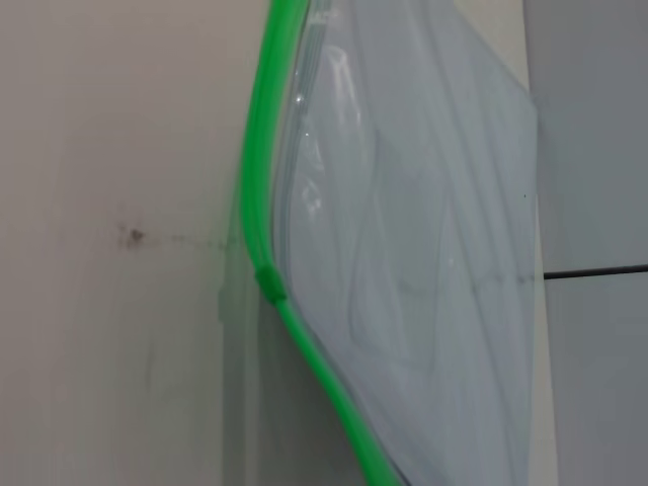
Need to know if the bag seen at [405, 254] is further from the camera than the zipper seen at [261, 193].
yes

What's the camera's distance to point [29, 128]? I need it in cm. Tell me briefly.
The estimated depth of point [29, 128] from the camera is 16.5 centimetres.

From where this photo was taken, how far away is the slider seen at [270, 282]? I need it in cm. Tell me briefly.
The z-distance from the camera to the slider seen at [270, 282] is 21.9 centimetres.

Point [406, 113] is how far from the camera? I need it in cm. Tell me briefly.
Point [406, 113] sits 29.9 centimetres from the camera.

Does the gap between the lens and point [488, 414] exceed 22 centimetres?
yes

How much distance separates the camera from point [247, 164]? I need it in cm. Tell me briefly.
Relative to the camera, point [247, 164] sits at a depth of 21.9 centimetres.

